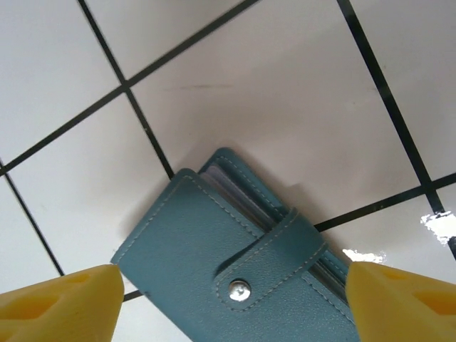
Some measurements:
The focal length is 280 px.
1. Is the round metal snap @ [238, 288] at a distance of more than 0.06 m from the gripper's fingertips, in a straight line?
no
2. where is the card holder @ [213, 263] relative to the round metal snap @ [238, 288] in camera left/right, up/down, forward/back terms? Use m. Count left and up and forward as positive.
0.011, 0.010, 0.003
